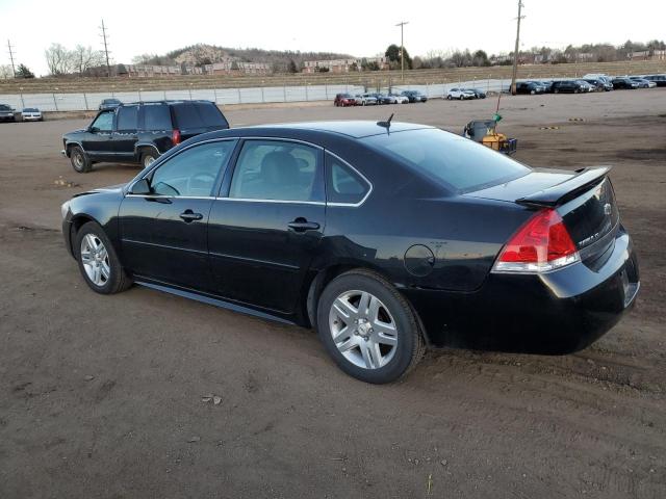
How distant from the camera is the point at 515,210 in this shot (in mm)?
3004

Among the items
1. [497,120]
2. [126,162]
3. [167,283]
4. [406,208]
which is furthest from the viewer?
[126,162]

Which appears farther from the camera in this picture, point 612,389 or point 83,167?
point 83,167

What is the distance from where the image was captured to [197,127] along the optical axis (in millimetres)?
12375

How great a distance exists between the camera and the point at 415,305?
3244mm

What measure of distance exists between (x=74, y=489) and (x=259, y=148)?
2481mm

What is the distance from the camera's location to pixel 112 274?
519cm

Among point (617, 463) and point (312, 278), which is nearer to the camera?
point (617, 463)

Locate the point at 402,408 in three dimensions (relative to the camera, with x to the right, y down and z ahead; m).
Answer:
(0.41, 0.94, 3.29)

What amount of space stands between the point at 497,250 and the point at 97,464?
2.39 meters

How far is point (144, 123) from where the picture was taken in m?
12.8

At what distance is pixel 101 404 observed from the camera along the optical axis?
136 inches

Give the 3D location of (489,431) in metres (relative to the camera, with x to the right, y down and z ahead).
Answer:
(0.85, 1.00, 3.04)

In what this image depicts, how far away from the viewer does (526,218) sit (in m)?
2.95

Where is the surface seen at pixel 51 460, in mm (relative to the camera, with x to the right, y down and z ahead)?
(-1496, 1120, 2963)

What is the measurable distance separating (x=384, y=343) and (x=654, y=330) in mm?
2133

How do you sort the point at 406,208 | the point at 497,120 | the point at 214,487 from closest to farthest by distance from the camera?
the point at 214,487 < the point at 406,208 < the point at 497,120

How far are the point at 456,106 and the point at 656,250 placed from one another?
43.3 metres

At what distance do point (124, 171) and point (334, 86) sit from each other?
61.2 meters

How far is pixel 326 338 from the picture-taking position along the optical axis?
3713 mm

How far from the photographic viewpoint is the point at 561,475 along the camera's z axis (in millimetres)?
2678

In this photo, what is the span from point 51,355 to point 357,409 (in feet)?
7.89
